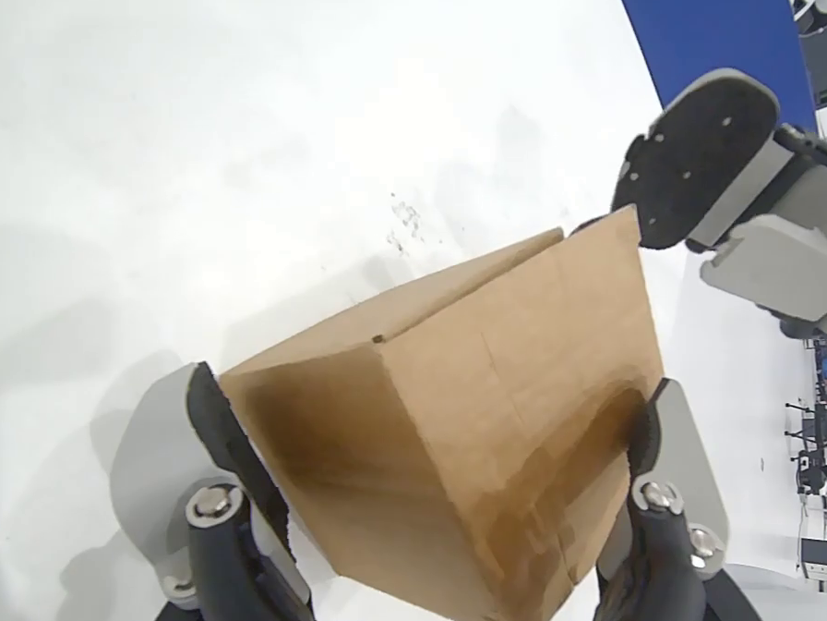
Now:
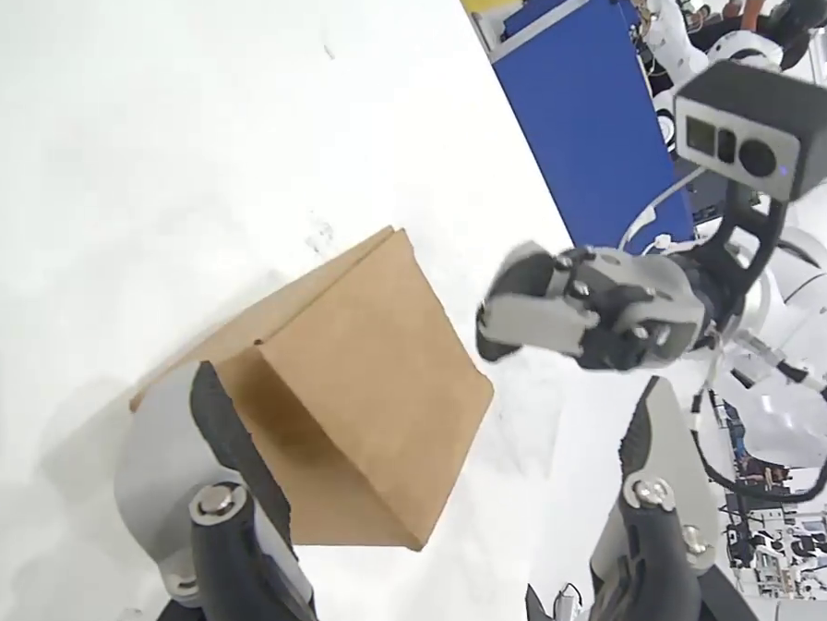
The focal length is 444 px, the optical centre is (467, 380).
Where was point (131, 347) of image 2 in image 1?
hidden
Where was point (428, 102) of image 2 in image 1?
[525, 5]
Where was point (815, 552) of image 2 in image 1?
out of view
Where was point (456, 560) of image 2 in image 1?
hidden
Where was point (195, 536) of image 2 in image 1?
on the gripper
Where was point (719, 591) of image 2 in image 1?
on the gripper
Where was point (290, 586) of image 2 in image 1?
on the gripper
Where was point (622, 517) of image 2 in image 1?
on the gripper
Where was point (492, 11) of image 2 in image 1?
out of view
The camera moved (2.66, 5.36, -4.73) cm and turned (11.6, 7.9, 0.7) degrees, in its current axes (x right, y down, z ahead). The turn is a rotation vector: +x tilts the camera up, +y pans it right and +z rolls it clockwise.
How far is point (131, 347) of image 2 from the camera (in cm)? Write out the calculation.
Match in image 1: hidden, so can't triangulate
Depth by eye ~ 15.1 cm
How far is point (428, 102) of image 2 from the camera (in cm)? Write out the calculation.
Match in image 1: (525, 5)
Lens distortion: too large to triangulate
Depth by eye ~ 36.8 cm
